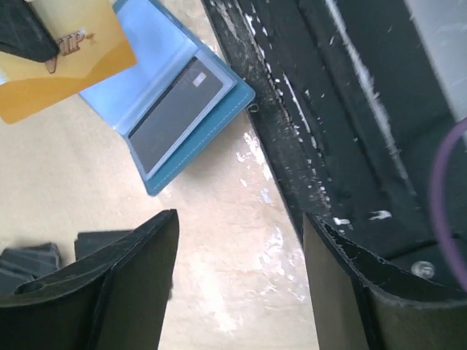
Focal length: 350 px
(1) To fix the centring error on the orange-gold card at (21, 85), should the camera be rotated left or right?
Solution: left
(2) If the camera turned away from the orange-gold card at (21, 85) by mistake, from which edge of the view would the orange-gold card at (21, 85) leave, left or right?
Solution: left
